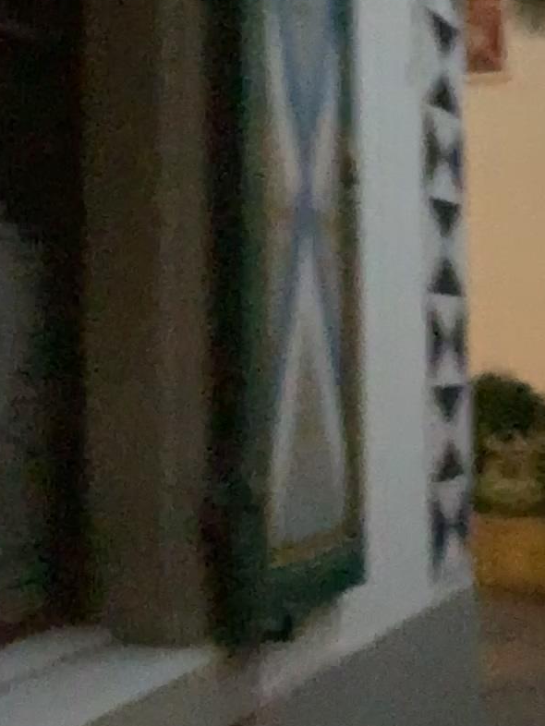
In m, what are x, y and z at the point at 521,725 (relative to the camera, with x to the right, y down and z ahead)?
(0.83, 1.20, 4.98)

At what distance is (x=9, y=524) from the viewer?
2.57m

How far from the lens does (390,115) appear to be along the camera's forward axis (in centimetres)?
365

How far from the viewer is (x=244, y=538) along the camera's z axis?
2.73 meters

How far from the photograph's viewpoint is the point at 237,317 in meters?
2.72

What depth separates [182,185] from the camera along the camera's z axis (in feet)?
8.60

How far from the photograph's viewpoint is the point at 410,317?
3861mm

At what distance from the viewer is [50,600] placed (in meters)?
2.61

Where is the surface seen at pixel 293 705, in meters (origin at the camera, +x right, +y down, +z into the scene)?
(0.04, 0.67, 2.98)

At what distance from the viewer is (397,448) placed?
3.72m

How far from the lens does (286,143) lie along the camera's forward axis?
2.88m
